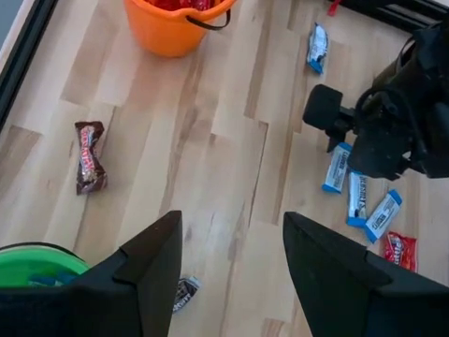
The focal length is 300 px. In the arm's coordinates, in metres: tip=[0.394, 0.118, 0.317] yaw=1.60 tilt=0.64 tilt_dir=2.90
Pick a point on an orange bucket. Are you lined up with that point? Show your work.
Orange bucket: at (169, 32)
Spot straight below the gripper: (170, 245)
Offset right in the image ≈ -0.014 m
Offset up in the image ≈ 0.259 m
Image right, in the arm's axes = (cos(yaw), sin(yaw)) = (cos(1.60), sin(1.60)) = (-0.029, 1.000)
Image up, in the arm's axes = (-sin(yaw), cos(yaw)) = (-1.000, -0.029)
Move = offset right · image right + offset up · image up = -0.014 · (-0.029, 1.000) + 0.259 · (-1.000, -0.029) = (-0.259, -0.022) m
Goal = tip + move = (0.394, 0.118) + (-0.259, -0.022) = (0.135, 0.096) m
Length of the move = √((-0.259)² + (-0.022)²) = 0.260 m
Lined up (within 0.02 m)? 0.260 ≥ 0.02, so no
